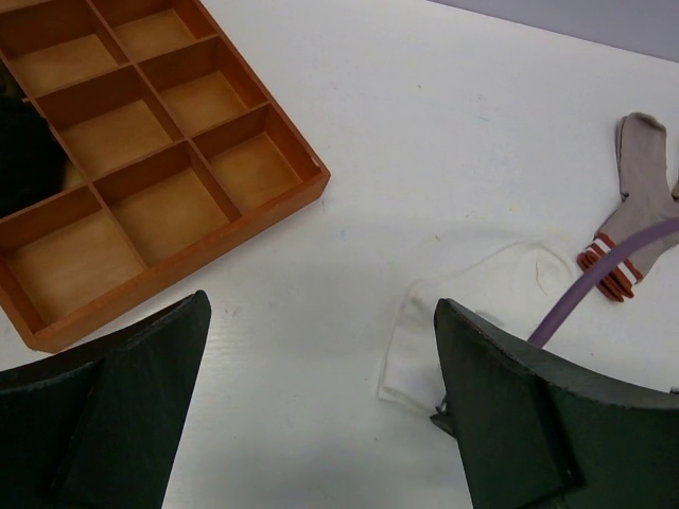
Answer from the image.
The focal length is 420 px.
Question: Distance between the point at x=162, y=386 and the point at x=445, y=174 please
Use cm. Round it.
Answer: 41 cm

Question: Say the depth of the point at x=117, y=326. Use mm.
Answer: 331 mm

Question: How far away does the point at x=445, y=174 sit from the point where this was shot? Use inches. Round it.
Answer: 18 in

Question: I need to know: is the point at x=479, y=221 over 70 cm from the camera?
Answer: nope

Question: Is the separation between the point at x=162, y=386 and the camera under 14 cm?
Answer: yep

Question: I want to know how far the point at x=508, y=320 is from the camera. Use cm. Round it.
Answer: 43 cm

